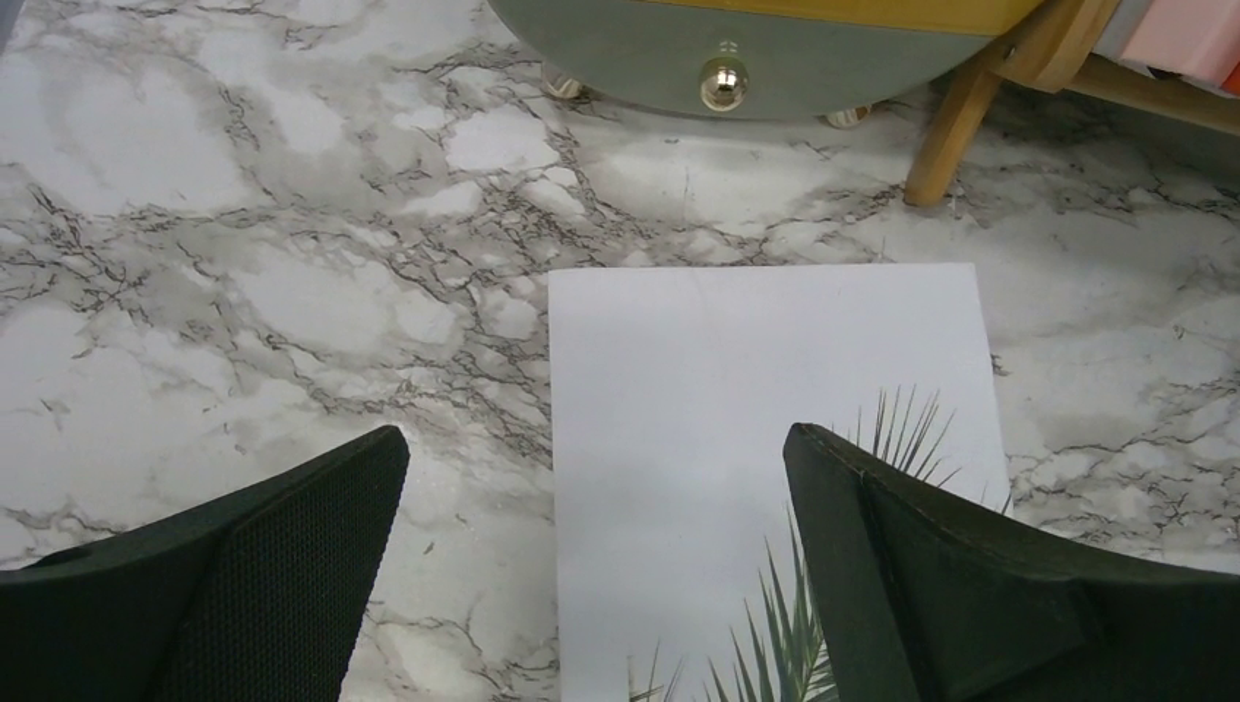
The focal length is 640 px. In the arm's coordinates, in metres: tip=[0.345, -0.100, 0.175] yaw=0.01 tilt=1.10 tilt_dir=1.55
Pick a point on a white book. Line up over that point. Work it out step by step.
White book: at (708, 357)
Spot straight below the gripper: (589, 459)
Offset right in the image ~ 0.044 m
Offset up in the image ~ 0.038 m
Image right, in the arm's axes = (cos(yaw), sin(yaw)) = (cos(0.01), sin(0.01)) = (1.000, 0.010)
Image up, in the arm's axes = (-sin(yaw), cos(yaw)) = (-0.010, 1.000)
Move = offset right * image right + offset up * image up = 0.044 * (1.000, 0.010) + 0.038 * (-0.010, 1.000) = (0.044, 0.038) m
Goal = tip + move = (0.345, -0.100) + (0.044, 0.038) = (0.389, -0.062) m
Distance to move = sqrt(0.044**2 + 0.038**2) = 0.058 m
Lined up before the move (within 0.02 m)? 0.058 >= 0.02, so no
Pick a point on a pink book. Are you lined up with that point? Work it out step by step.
Pink book: at (1186, 37)
Spot straight below the gripper: (589, 459)
Offset right in the image ~ 0.192 m
Offset up in the image ~ 0.132 m
Image right, in the arm's axes = (cos(yaw), sin(yaw)) = (cos(0.01), sin(0.01)) = (1.000, 0.010)
Image up, in the arm's axes = (-sin(yaw), cos(yaw)) = (-0.010, 1.000)
Move = offset right * image right + offset up * image up = 0.192 * (1.000, 0.010) + 0.132 * (-0.010, 1.000) = (0.191, 0.134) m
Goal = tip + move = (0.345, -0.100) + (0.191, 0.134) = (0.536, 0.034) m
Distance to move = sqrt(0.191**2 + 0.134**2) = 0.233 m
Lined up (within 0.02 m)? 0.233 >= 0.02, so no
